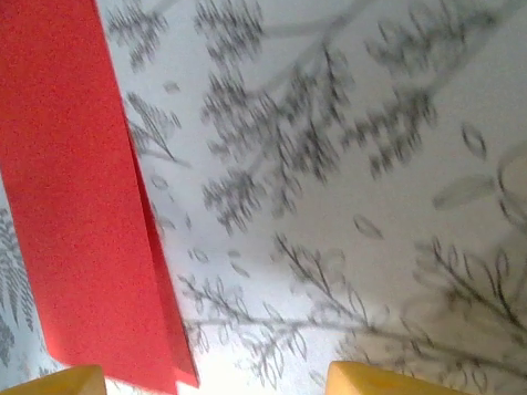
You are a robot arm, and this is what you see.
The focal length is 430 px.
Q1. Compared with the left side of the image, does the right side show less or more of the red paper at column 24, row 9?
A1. Less.

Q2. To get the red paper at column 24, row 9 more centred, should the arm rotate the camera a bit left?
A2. Yes.

